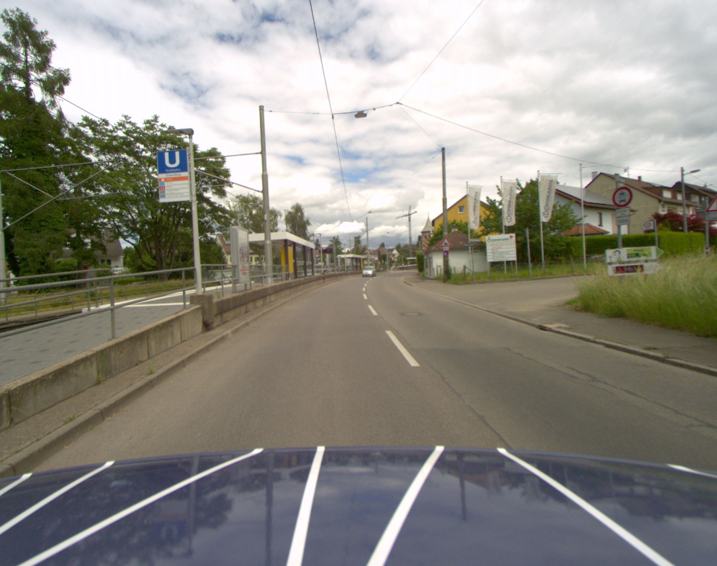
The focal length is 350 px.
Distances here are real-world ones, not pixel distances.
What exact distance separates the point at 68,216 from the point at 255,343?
81.1 ft

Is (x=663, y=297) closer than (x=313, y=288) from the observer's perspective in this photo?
Yes

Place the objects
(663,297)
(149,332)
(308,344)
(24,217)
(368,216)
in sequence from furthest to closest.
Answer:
(368,216), (24,217), (663,297), (308,344), (149,332)

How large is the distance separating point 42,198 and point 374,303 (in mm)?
21486

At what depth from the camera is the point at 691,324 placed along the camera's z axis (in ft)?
23.7

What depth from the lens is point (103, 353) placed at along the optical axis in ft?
14.8

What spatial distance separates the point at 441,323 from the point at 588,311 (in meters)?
3.87

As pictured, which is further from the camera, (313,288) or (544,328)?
(313,288)

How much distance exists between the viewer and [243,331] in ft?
29.5

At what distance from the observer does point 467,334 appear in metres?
8.96

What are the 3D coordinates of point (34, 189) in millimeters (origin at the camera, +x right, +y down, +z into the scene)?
(-20158, -5800, 19569)

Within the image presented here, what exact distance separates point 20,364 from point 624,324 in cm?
1153

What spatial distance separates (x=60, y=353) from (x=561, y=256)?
1428 inches

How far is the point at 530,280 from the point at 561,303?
370 inches

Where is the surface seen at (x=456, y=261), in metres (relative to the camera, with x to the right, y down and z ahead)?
(8.52, -1.94, 32.58)

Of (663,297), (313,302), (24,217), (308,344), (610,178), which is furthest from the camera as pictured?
(610,178)

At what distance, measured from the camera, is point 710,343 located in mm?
6853

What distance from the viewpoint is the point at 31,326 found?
11744mm

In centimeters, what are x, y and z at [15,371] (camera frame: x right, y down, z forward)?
(-408, 105, 379)

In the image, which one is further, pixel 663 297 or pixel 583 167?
pixel 583 167

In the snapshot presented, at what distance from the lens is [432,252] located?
3354cm

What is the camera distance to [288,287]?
1834cm

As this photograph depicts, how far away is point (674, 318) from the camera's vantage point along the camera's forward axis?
24.9 feet
